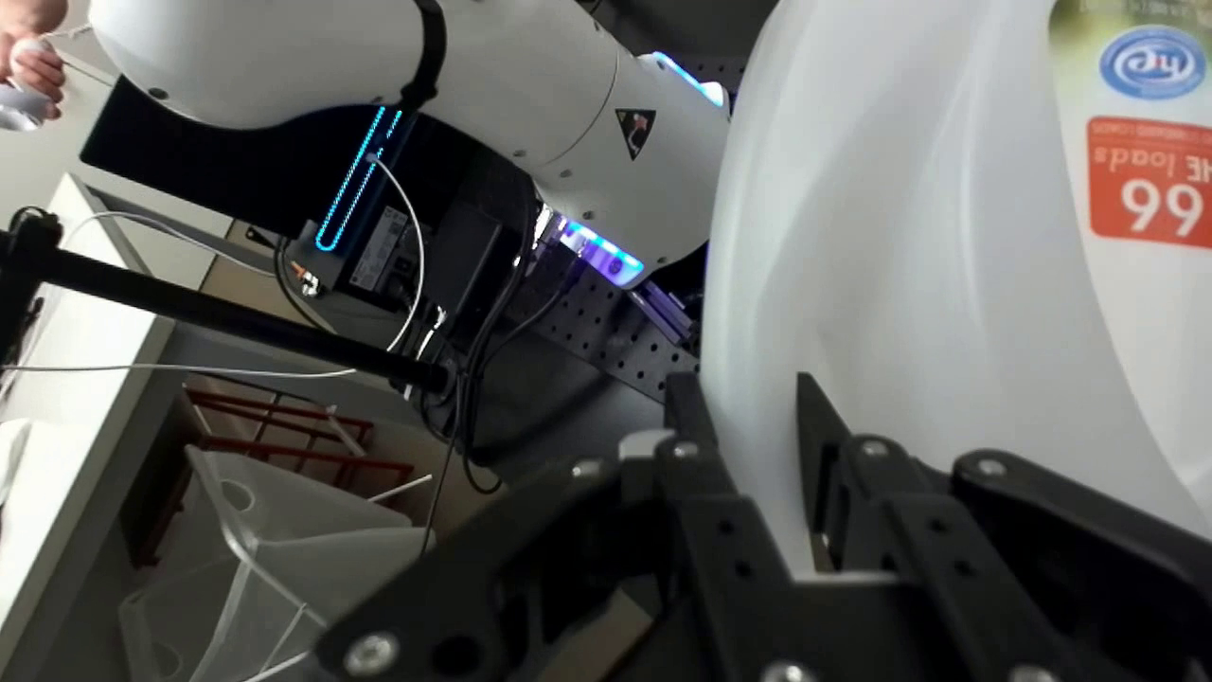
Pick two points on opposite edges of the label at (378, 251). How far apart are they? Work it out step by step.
True span ≈ 10.1 cm
Edge pixels: (361, 288), (398, 211)
Span in the image = √((398 - 361)² + (288 - 211)²) = 85 px
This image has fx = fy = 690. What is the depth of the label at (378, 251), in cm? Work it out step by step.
Distance = focal length × true span / span in the image = 690 × 10.1 / 85 = 82.0 cm
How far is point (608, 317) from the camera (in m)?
0.620
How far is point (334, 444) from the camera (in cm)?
209.6
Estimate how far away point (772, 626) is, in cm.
7.7
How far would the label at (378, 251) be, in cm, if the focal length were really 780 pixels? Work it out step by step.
Distance = focal length × true span / span in the image = 780 × 10.1 / 85 = 92.7 cm
